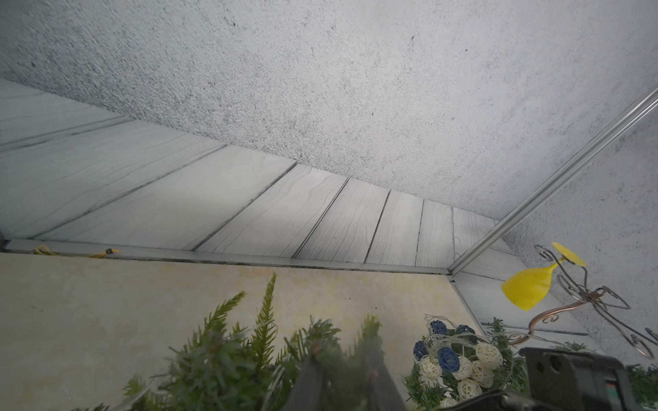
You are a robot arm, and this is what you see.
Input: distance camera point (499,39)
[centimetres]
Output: 37.8 cm.
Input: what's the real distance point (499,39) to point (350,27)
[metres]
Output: 0.258 m.
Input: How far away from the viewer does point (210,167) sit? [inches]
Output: 15.3 in.
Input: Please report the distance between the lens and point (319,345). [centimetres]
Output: 8.8 cm.
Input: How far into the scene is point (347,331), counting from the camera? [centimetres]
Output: 53.1 cm.
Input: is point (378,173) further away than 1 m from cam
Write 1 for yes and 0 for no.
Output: 0
